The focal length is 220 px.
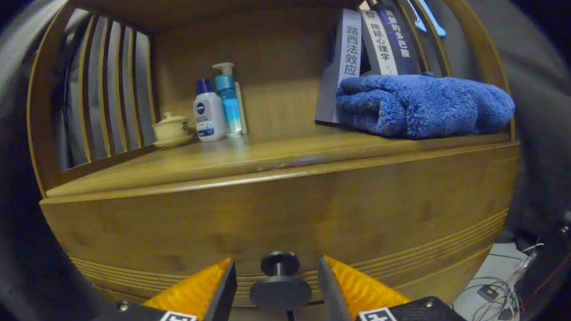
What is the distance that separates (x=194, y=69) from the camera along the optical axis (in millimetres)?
440

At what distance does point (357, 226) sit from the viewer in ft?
0.456

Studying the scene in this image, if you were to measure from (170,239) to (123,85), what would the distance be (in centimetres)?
37.6

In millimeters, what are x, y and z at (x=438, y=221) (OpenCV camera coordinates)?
(127, 54, 143)

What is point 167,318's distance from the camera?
5.3 centimetres

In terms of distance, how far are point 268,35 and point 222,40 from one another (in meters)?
0.108

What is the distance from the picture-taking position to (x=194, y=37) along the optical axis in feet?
1.381

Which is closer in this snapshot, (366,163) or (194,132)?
(366,163)

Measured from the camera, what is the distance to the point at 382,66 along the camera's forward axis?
30.1 centimetres

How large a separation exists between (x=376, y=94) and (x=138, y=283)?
276 mm

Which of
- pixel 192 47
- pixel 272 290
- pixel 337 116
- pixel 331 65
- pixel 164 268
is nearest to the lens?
pixel 272 290

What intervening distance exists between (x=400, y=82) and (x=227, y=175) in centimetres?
14.8

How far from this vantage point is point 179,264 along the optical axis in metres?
0.132

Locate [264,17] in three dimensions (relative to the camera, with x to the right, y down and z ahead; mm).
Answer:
(-47, -398, 420)

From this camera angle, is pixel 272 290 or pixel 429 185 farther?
pixel 429 185

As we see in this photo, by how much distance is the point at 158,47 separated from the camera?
1.371ft

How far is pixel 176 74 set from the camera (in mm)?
439

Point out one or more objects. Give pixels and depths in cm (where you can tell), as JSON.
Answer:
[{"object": "shelf", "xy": [219, 160]}, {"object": "drawer knob", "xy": [280, 283], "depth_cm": 10.4}, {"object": "wooden cabinet", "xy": [280, 210], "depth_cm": 13.1}]
